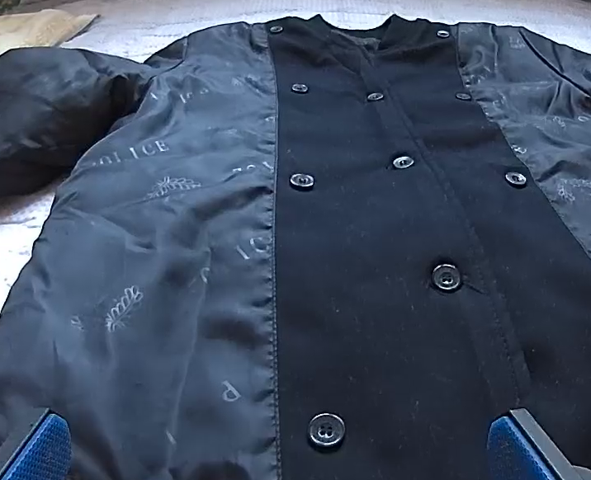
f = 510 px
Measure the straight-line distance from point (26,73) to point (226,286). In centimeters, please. 29.4 centimetres
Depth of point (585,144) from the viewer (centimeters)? 33.4 centimetres
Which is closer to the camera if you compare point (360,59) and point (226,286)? Point (226,286)
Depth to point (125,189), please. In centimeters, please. 29.2 centimetres
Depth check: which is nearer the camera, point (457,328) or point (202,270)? Point (457,328)
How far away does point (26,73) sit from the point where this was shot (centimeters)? 38.1 centimetres
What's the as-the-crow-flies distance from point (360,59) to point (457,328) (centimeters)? 36.6 centimetres
